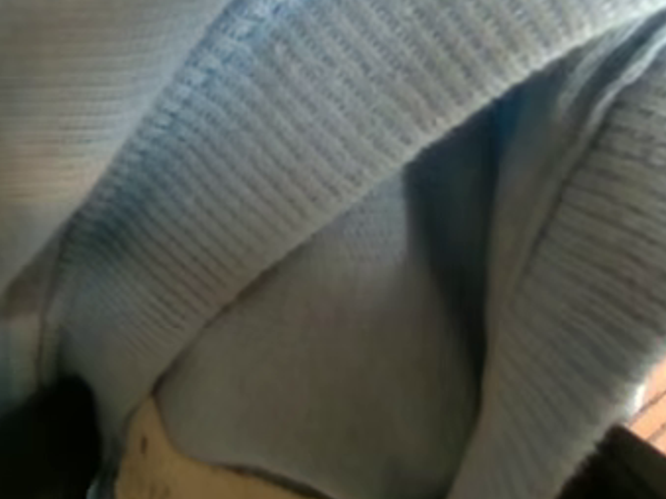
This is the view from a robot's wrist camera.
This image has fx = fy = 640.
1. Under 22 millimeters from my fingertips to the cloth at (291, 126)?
no
